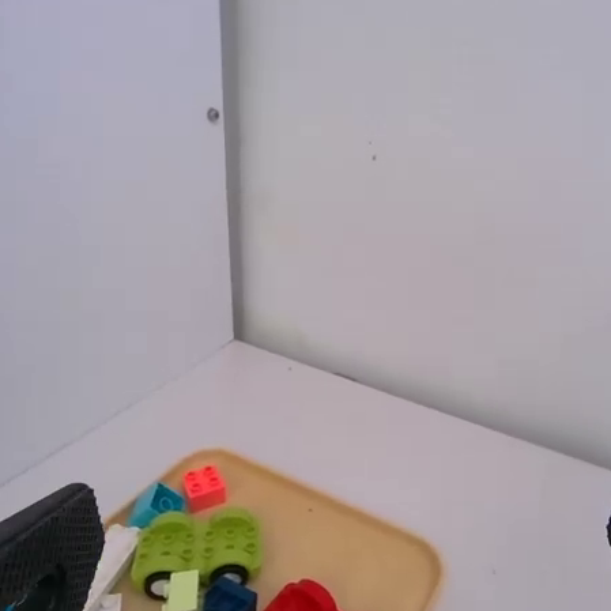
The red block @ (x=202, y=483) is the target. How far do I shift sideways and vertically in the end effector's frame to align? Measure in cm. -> left 13.9 cm, down 27.5 cm
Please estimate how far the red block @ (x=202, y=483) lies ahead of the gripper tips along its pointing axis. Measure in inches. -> about 11.6 in
